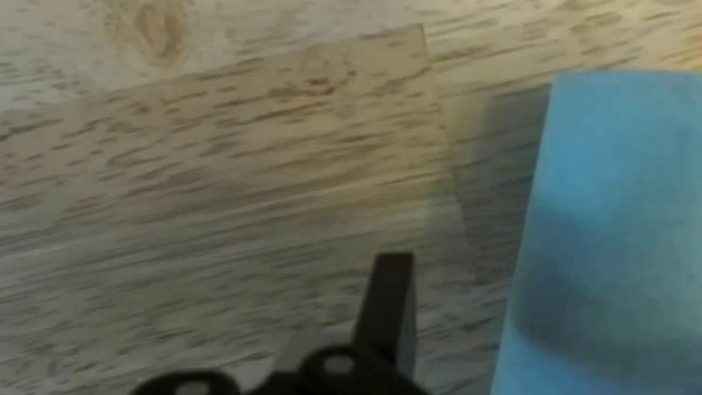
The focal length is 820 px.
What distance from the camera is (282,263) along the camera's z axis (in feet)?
0.632

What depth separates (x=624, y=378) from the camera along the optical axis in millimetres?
134

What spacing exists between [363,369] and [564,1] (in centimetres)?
10.4

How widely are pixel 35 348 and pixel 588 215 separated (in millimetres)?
127

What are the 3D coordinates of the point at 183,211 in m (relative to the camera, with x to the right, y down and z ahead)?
(-0.036, 0.003, 0.190)

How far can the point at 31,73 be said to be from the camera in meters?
0.183

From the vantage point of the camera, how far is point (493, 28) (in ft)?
0.593

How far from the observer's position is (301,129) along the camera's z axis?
18.6cm

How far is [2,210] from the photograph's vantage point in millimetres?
189

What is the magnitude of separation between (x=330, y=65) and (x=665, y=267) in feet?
0.283

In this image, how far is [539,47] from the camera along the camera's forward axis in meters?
0.182

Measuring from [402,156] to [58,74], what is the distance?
7.4cm

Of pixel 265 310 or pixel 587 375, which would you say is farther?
pixel 265 310

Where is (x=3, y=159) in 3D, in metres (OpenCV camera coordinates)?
(-0.072, -0.008, 0.187)

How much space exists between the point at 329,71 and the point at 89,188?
5.7cm

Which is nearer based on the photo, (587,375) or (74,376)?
(587,375)

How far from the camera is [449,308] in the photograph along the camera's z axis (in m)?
0.195

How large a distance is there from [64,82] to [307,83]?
50mm

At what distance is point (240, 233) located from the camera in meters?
0.191

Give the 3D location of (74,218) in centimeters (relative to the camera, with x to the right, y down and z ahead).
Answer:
(-5.9, 0.4, 19.0)

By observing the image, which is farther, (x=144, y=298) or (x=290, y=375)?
(x=144, y=298)
